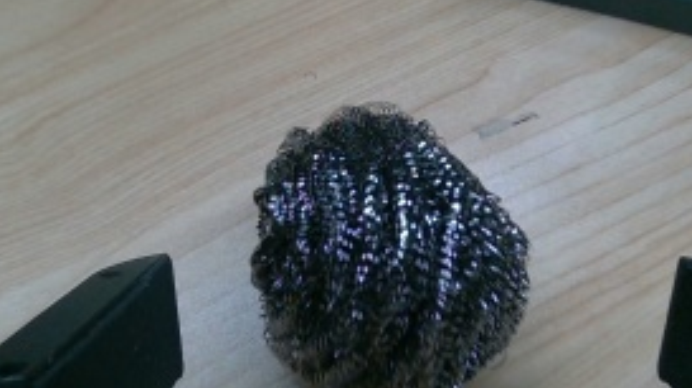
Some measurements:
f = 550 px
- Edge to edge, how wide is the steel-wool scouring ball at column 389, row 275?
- The width across the steel-wool scouring ball at column 389, row 275 works out to 5.8 cm.
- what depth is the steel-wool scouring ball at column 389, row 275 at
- The camera sees the steel-wool scouring ball at column 389, row 275 at a depth of 9.7 cm.
